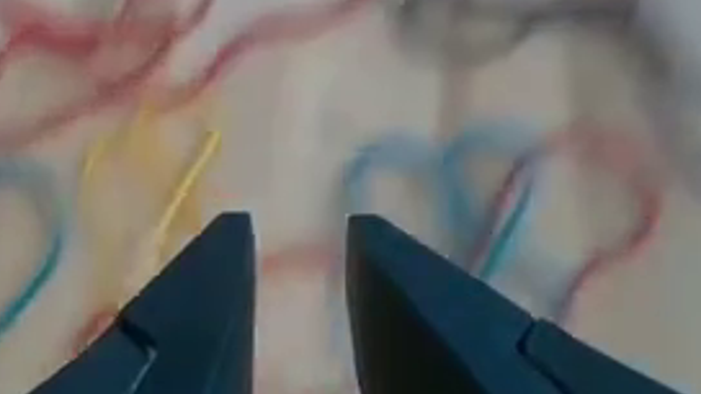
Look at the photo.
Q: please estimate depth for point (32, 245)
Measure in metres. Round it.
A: 0.23 m
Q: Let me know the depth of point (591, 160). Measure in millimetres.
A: 270 mm
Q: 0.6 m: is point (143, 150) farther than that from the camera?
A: no
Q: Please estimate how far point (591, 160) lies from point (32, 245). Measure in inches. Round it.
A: 7 in
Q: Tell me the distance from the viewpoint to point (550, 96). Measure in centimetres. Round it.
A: 28 cm
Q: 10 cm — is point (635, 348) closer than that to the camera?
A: no
